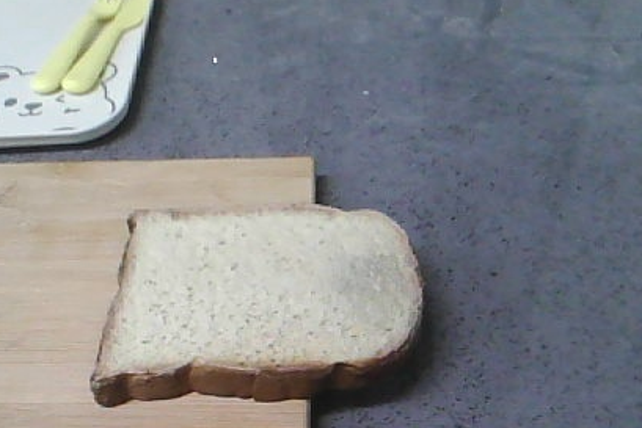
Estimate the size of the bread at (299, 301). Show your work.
Real size: about 13.5 cm
Opposite edges: (109, 307), (422, 298)
Apparent size = sqrt((422 - 109)^2 + (307 - 298)^2) = 313 px
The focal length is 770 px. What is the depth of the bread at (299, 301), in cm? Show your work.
Distance = focal length * real size / apparent size = 770 * 13.5 / 313 = 33.2 cm
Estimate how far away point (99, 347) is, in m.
0.326
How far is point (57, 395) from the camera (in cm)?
33.1
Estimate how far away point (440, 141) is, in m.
0.460
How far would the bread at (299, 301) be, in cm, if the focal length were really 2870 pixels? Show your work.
Distance = focal length * real size / apparent size = 2870 * 13.5 / 313 = 123.8 cm
